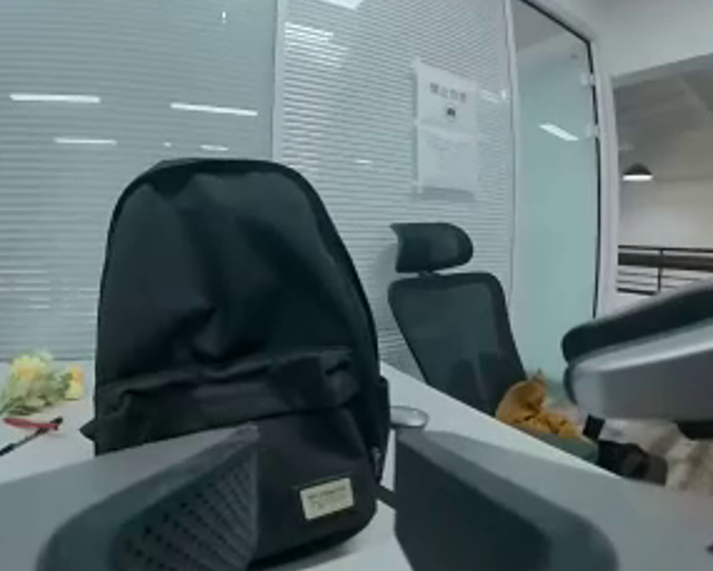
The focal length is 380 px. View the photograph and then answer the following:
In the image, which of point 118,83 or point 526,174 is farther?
point 526,174

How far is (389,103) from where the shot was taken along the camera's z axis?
1.211 meters

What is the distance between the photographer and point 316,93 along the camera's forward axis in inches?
42.23

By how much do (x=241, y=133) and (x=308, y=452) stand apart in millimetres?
916

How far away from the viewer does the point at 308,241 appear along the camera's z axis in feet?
1.136

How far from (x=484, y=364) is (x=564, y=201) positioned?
1.193 metres

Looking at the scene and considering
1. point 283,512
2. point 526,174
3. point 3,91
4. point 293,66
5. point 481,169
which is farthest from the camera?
point 526,174

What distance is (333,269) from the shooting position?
34.7cm

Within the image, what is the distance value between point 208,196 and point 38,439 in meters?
0.513

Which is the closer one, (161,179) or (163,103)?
(161,179)

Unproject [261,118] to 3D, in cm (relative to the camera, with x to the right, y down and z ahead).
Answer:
(-27.1, -48.1, 100.1)

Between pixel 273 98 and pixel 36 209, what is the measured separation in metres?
0.722

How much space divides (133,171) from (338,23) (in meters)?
0.812

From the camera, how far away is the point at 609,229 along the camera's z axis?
2065 mm

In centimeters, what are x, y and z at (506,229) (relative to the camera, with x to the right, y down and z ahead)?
(65.8, -23.8, 159.2)

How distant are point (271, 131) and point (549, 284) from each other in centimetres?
154.9

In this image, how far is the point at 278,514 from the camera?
0.306 meters

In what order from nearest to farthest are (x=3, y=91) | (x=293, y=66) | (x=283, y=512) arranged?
(x=283, y=512) < (x=3, y=91) < (x=293, y=66)

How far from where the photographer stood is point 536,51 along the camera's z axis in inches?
65.57

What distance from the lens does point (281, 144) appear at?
3.416 feet

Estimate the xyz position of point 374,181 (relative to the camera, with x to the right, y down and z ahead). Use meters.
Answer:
(0.061, -0.343, 1.218)

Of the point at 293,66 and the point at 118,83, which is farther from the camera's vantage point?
the point at 293,66

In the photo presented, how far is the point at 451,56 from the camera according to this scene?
1.332 meters
